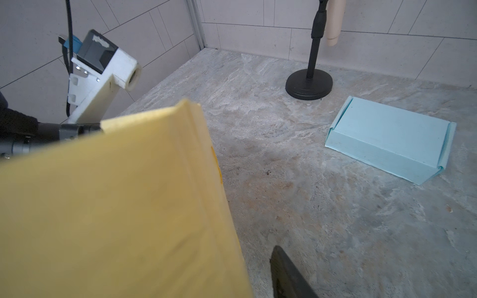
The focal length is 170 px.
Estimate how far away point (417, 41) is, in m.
0.381
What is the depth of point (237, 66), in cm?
58.9
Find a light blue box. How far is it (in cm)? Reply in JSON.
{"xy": [401, 141], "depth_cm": 27.2}
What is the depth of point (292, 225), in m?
0.271
